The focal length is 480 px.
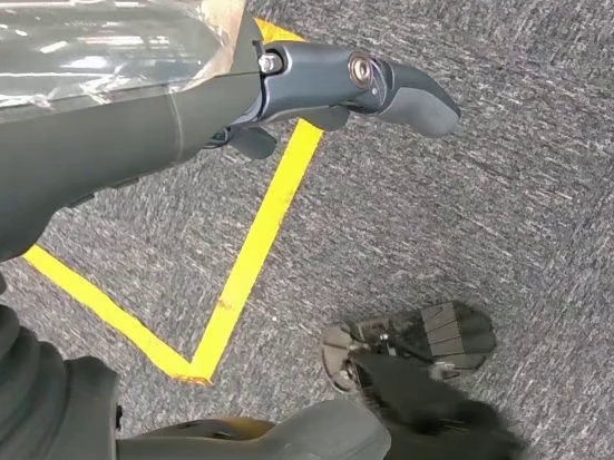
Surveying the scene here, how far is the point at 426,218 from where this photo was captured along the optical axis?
0.30m

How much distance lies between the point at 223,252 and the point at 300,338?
8.2 centimetres

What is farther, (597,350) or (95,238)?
(95,238)

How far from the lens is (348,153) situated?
1.042ft

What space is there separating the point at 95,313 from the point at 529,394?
0.32m

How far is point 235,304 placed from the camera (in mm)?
349

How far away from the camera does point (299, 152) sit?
328mm

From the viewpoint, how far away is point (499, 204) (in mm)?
288

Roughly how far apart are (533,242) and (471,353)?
7.7 centimetres

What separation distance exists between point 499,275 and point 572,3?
0.536ft

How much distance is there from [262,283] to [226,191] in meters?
0.07

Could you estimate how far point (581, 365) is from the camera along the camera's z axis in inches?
10.90

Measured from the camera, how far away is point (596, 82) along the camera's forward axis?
268 millimetres

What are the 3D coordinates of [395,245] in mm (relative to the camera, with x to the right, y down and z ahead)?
(57, 10, 311)

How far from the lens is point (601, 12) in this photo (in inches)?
10.46

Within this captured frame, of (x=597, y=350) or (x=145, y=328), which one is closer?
(x=597, y=350)

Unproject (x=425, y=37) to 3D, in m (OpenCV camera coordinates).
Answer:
(0.074, -0.120, 0.299)

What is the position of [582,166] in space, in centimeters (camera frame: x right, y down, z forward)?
(16.1, -3.7, 27.2)

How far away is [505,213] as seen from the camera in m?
0.29

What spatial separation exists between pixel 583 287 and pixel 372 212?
0.14 m
